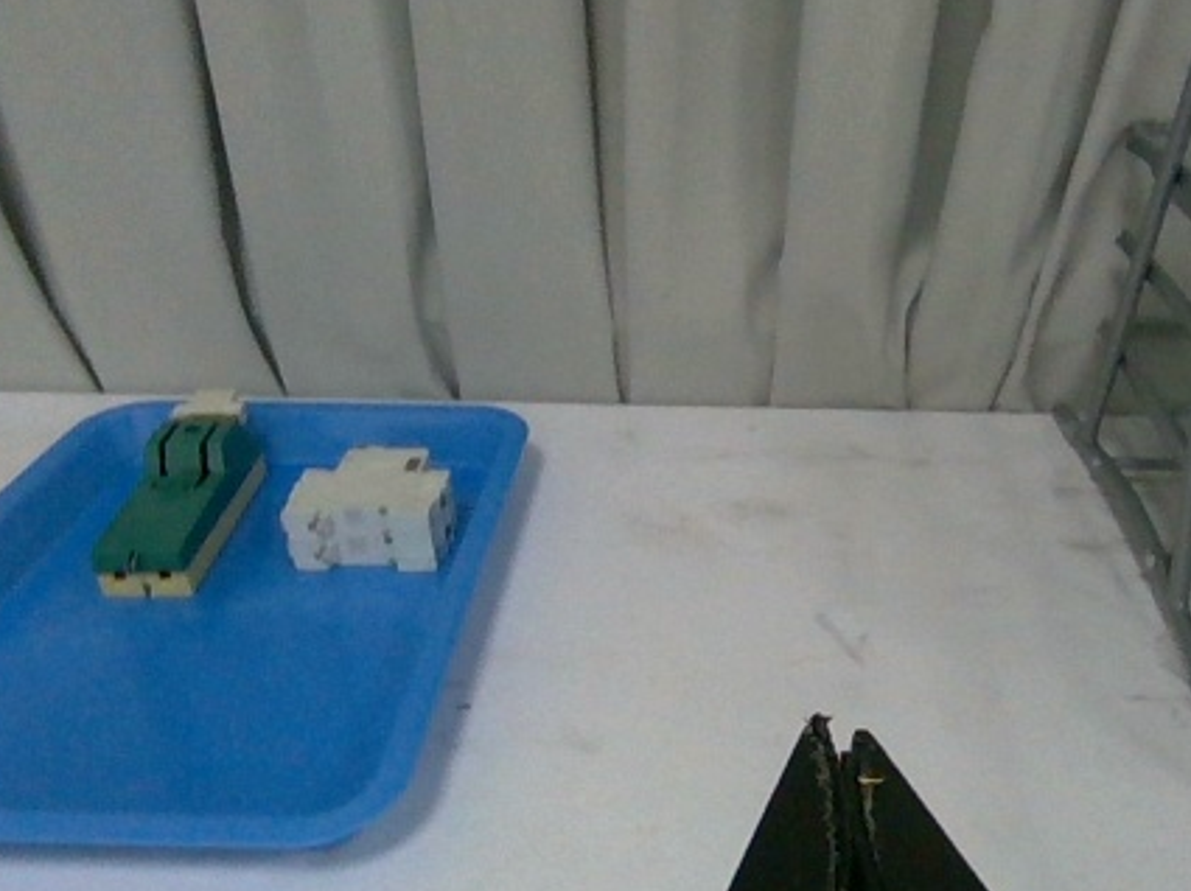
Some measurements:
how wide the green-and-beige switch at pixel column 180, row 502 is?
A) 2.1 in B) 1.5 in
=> A
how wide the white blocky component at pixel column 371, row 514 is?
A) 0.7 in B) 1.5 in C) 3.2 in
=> C
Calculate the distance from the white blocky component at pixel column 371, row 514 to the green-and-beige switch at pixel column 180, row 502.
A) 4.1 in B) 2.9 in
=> A
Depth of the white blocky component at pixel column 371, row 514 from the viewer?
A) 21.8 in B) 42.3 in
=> A
